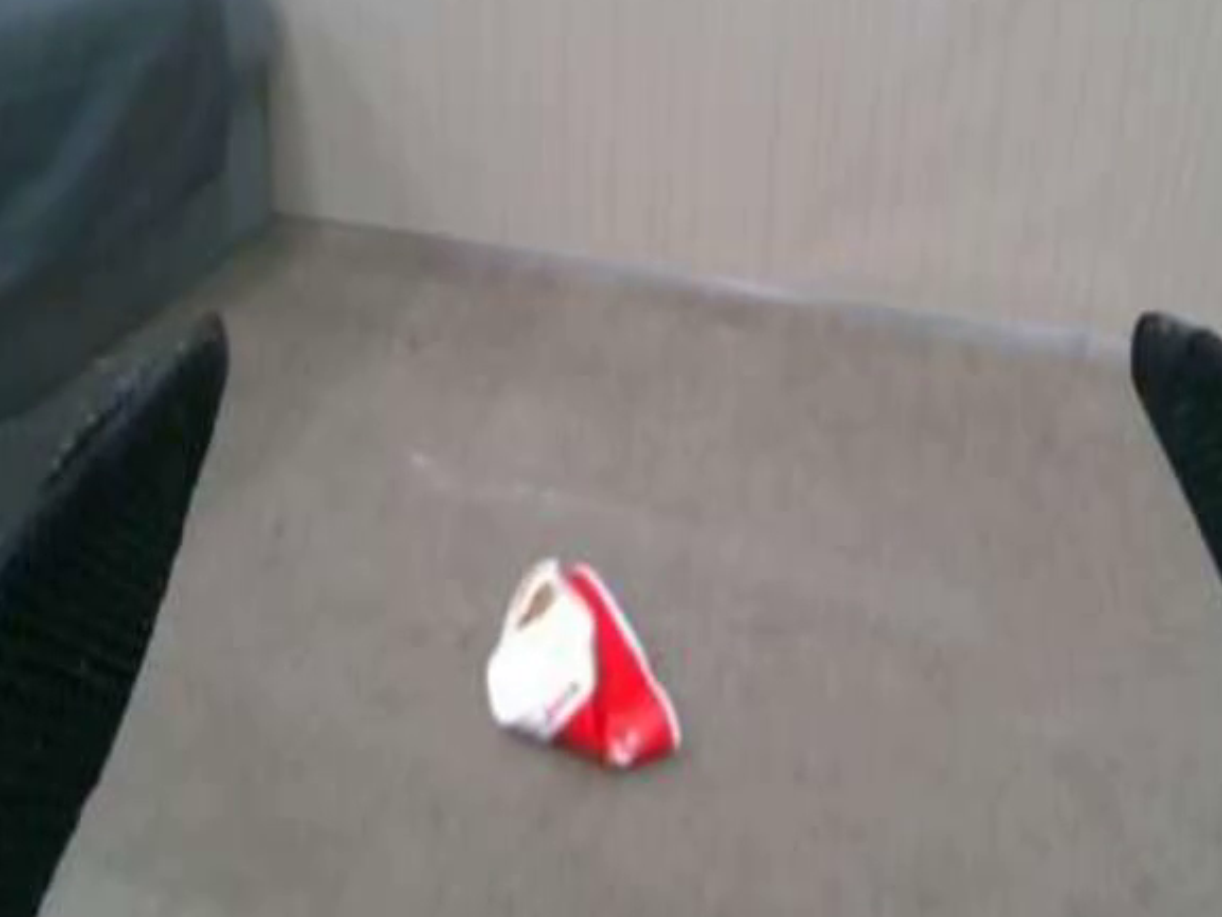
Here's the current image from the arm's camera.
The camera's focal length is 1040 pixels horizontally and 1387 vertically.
I'd like to know the width of the red-and-white packet. In inches, please. Digits only.
4.9
In this picture, how far from the camera is the red-and-white packet in inches? Digits only.
28.1
